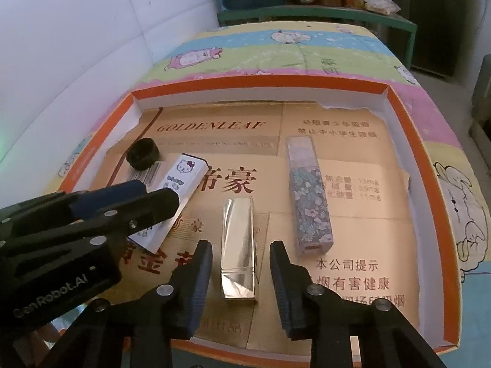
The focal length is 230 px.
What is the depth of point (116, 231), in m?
0.089
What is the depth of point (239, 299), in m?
0.106
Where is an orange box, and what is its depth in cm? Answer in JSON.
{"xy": [429, 194], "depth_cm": 11.2}
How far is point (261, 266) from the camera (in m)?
0.127
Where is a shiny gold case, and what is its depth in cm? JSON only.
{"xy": [238, 253], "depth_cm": 11.6}
